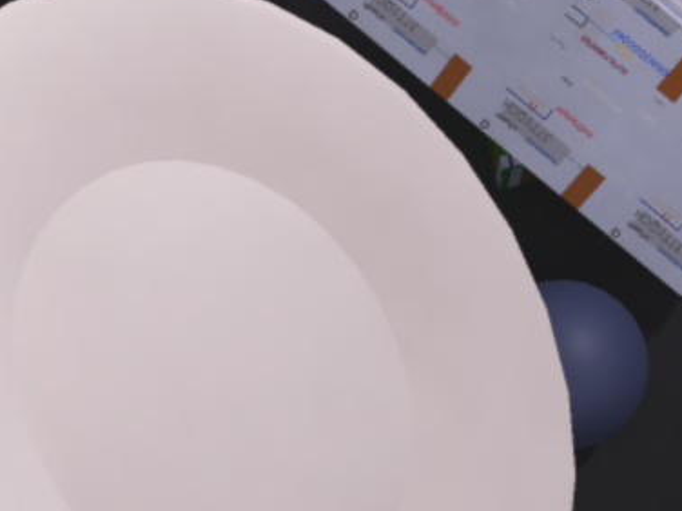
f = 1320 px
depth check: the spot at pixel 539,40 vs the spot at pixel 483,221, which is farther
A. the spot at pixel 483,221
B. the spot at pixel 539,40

B.

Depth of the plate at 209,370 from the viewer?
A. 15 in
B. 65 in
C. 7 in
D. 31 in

A.

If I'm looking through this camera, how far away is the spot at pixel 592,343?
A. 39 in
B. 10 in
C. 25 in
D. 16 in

D.

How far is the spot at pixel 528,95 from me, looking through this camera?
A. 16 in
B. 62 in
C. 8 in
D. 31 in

A.

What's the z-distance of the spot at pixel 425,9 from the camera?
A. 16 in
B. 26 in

A.

